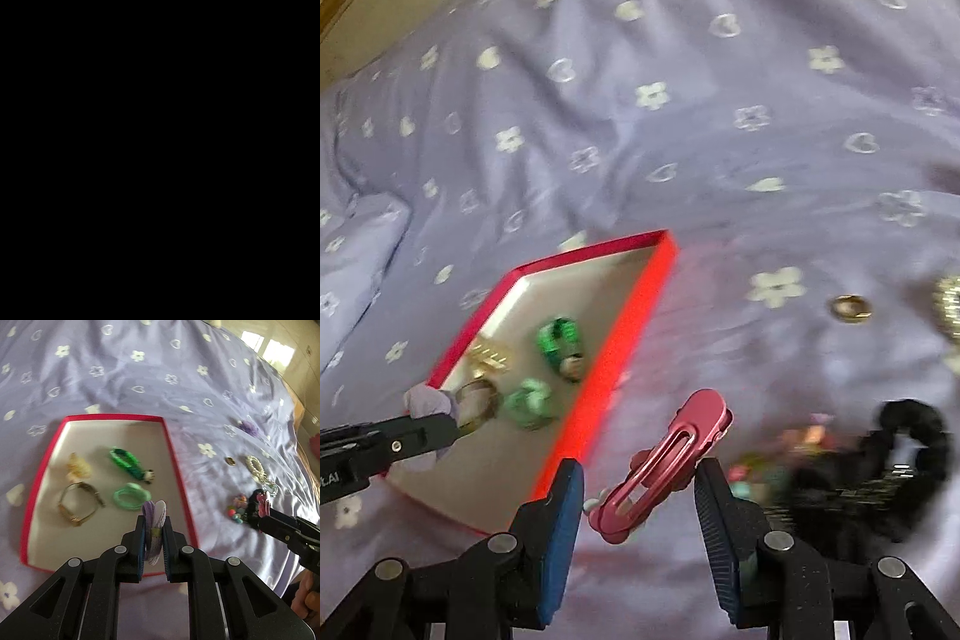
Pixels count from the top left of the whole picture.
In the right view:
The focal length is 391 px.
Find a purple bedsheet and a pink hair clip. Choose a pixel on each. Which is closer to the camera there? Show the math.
Purple bedsheet: pixel (692, 125), depth ≈ 44.0 cm
Pink hair clip: pixel (665, 458), depth ≈ 12.0 cm
Depths: 12.0 < 44.0
Answer: pink hair clip
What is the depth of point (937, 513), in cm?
12.6
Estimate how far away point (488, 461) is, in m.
0.272
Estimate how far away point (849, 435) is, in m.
0.176
